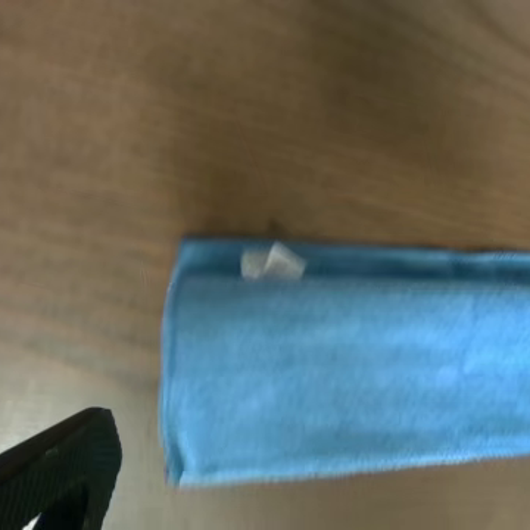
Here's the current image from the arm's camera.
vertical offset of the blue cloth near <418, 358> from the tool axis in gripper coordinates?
Down by 7.2 cm.
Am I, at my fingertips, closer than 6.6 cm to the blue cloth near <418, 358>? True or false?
False.
